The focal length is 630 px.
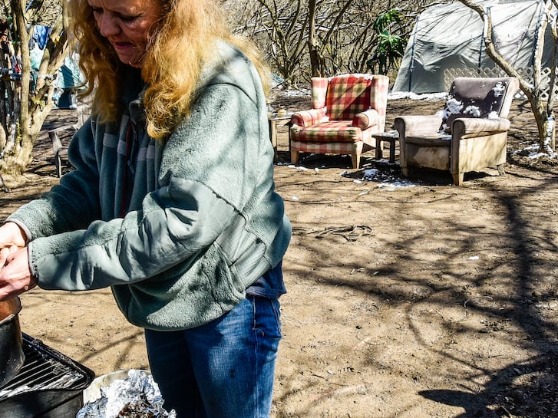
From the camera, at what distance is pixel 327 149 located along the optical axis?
8277 mm

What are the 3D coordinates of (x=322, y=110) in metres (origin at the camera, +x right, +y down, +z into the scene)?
(0.62, -1.41, 9.02)

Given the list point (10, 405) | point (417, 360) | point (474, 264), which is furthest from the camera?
point (474, 264)

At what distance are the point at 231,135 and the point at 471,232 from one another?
4.49 metres

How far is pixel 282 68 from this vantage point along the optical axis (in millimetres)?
16184

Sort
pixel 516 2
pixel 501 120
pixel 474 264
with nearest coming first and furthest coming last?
1. pixel 474 264
2. pixel 501 120
3. pixel 516 2

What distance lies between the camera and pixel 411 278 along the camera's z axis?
4.50 meters

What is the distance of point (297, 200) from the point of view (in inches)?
266

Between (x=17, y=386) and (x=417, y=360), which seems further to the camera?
(x=417, y=360)

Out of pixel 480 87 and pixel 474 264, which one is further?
pixel 480 87

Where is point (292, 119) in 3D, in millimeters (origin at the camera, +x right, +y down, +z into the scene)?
(182, -1215, 8539)

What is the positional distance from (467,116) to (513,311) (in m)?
4.48

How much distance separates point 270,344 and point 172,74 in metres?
0.69

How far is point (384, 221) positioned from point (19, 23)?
465cm

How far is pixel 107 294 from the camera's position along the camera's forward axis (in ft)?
14.2

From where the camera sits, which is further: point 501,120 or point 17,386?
point 501,120

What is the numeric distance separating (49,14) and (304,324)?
13.6m

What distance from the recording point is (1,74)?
7273mm

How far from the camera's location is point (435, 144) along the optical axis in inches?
282

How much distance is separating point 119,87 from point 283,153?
25.5ft

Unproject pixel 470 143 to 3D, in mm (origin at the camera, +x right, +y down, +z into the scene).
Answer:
(2095, -715, 6971)

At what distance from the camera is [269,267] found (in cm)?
149
